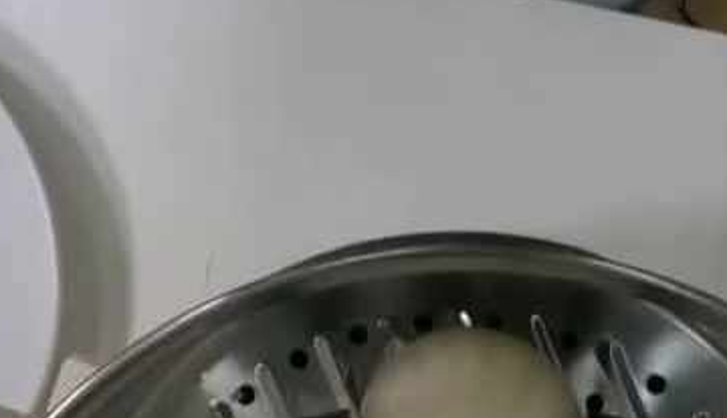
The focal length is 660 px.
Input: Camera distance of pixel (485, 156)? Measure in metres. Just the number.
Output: 0.371
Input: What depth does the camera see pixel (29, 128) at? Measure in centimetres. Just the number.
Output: 39.5
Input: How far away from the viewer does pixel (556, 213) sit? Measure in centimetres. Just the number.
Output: 36.7
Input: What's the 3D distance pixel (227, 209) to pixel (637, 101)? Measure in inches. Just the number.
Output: 9.4
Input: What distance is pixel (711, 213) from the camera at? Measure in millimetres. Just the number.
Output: 358
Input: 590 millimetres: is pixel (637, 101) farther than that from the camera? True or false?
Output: False.
